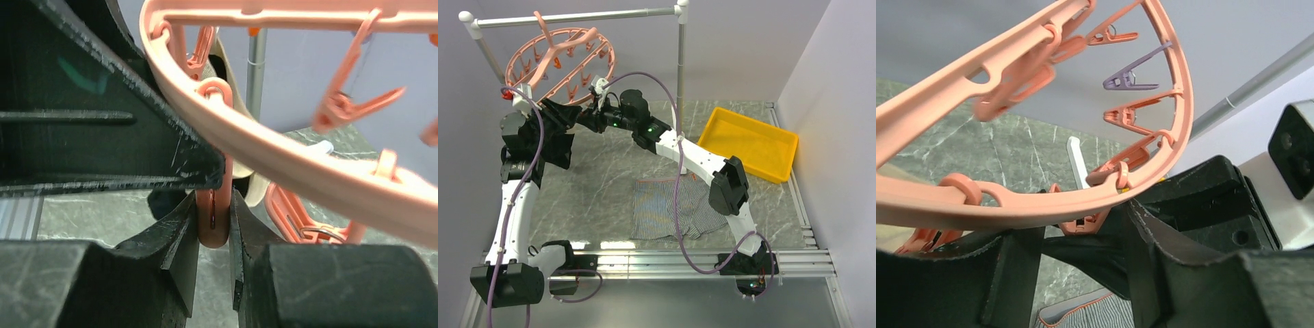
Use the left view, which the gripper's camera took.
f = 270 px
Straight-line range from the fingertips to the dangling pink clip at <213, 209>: 3.5 centimetres.
